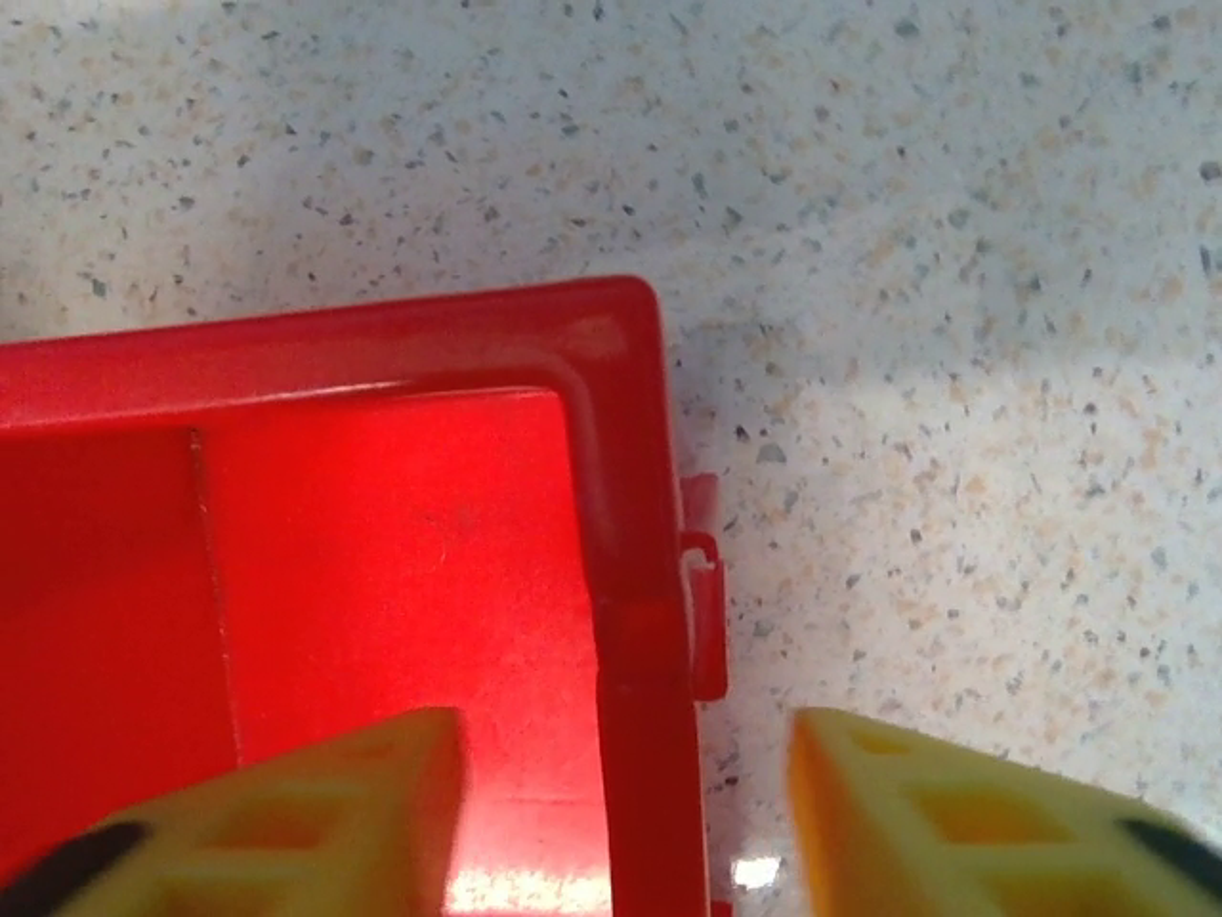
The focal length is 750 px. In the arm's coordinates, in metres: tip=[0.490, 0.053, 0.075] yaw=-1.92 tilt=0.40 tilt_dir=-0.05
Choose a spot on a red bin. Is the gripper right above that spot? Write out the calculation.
Red bin: at (631, 478)
Where the gripper would land: (624, 743)
Offset right in the image ~ 0.003 m
Offset up in the image ~ 0.035 m
Image right, in the arm's axes = (cos(yaw), sin(yaw)) = (cos(-1.92), sin(-1.92)) = (-0.342, -0.940)
Image up, in the arm's axes = (-sin(yaw), cos(yaw)) = (0.940, -0.342)
Move = offset right * image right + offset up * image up = 0.003 * (-0.342, -0.940) + 0.035 * (0.940, -0.342) = (0.032, -0.015) m
Target = tip + move = (0.490, 0.053) + (0.032, -0.015) = (0.522, 0.038) m
Distance to move = sqrt(0.032**2 + (-0.015)**2) = 0.035 m
Lined up (within 0.02 m)? 0.035 >= 0.02, so no
